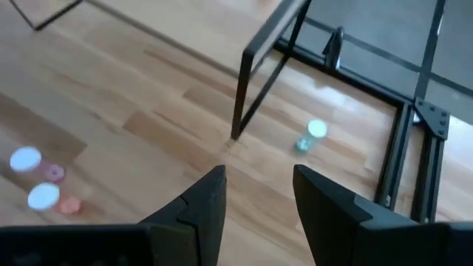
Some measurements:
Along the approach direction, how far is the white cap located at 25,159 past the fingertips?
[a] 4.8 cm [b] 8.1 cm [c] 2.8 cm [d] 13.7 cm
d
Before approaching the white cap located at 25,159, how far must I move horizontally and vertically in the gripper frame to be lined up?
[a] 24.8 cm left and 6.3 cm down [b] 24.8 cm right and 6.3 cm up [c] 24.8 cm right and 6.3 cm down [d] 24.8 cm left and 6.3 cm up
a
